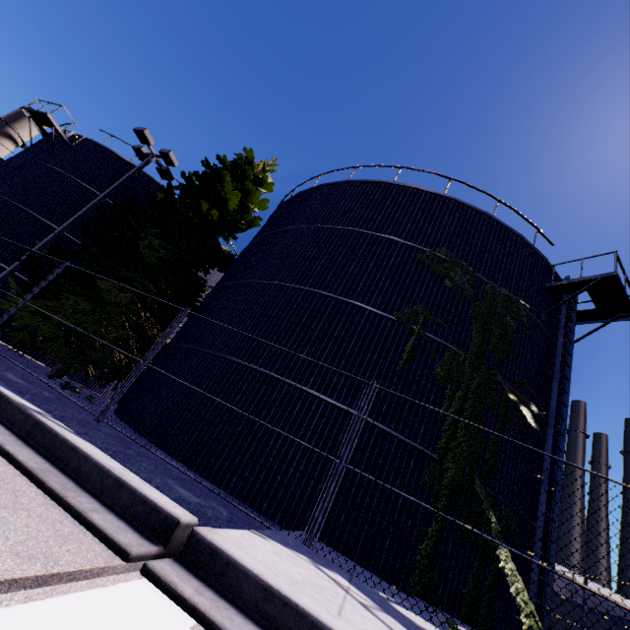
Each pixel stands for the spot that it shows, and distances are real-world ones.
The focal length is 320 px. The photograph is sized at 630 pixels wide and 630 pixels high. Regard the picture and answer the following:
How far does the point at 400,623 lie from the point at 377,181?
43.4 feet

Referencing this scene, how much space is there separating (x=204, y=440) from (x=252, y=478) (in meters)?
1.68

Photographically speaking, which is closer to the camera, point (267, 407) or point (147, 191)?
point (267, 407)

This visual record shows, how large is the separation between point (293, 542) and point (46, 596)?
12.8 ft

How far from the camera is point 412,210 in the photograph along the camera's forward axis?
11.9m

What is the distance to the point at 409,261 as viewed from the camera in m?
10.6

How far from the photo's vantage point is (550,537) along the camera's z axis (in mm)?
8555

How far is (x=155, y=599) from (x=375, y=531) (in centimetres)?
637

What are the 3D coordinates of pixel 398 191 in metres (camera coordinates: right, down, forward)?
(3.31, -4.92, 12.55)

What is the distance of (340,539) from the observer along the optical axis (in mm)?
6789

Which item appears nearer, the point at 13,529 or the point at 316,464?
the point at 13,529

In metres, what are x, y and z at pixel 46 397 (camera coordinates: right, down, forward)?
(-5.34, 1.64, 6.27)

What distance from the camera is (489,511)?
7.16 m

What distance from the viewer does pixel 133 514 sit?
8.57 ft

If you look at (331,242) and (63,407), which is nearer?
(63,407)

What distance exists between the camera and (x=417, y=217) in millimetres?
11695

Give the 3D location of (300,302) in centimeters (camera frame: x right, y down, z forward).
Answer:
(-46, -40, 1012)

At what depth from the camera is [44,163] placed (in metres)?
18.8

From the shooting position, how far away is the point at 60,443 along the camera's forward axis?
3.05 m

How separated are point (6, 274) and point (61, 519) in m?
13.1

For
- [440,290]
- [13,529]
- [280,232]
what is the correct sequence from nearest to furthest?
[13,529] < [440,290] < [280,232]

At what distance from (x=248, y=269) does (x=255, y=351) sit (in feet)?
14.8

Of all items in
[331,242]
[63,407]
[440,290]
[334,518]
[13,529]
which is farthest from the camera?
[331,242]
